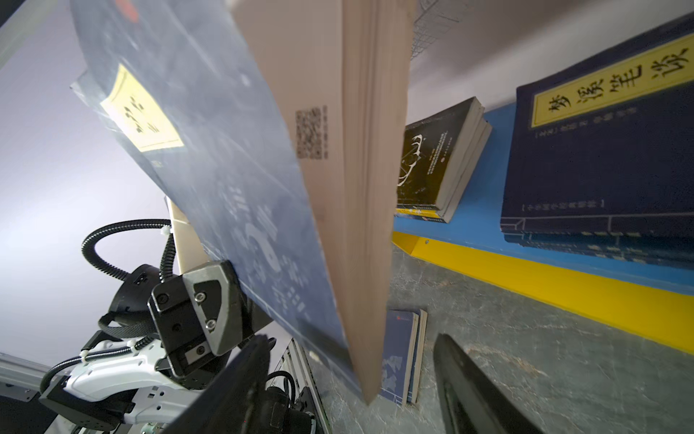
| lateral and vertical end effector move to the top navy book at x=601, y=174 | Right by 168 mm / up by 34 mm |
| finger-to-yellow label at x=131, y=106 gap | 134 mm |
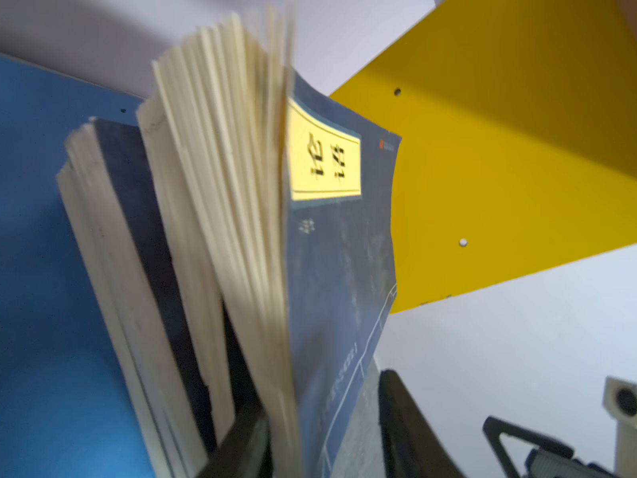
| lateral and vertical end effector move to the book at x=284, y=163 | Left by 9 mm / up by 72 mm |
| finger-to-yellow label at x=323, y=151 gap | 81 mm |
